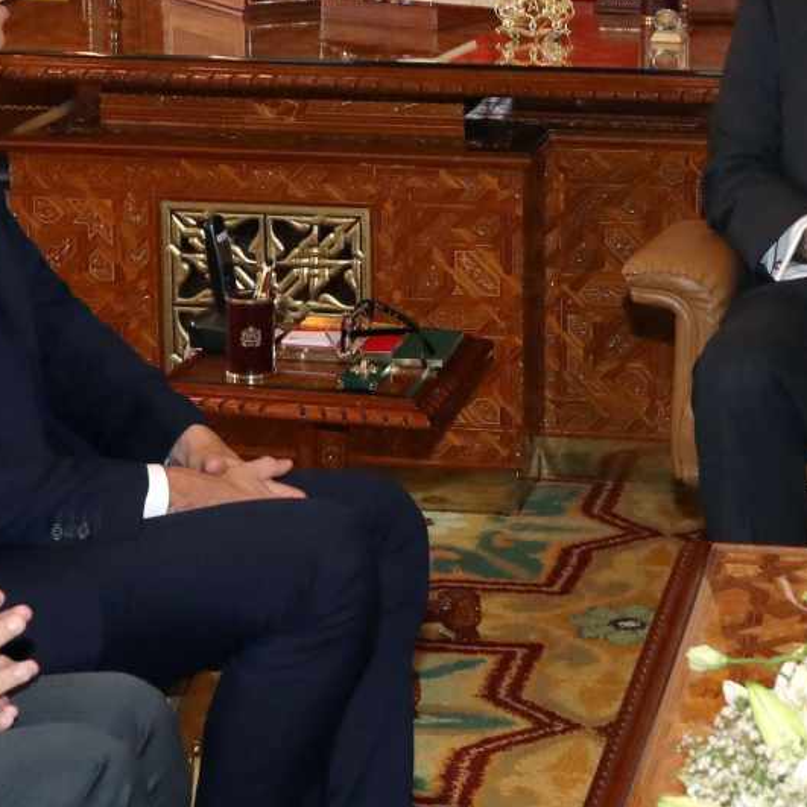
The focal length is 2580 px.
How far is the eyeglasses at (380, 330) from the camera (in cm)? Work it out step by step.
Endpoints: (338, 345), (435, 347)
True size ≈ 14.5 cm
Apparent size = √((435 - 338)² + (347 - 345)²) = 97 px
Depth = focal length · true size / apparent size = 2580 · 14.5 / 97 = 385.7 cm
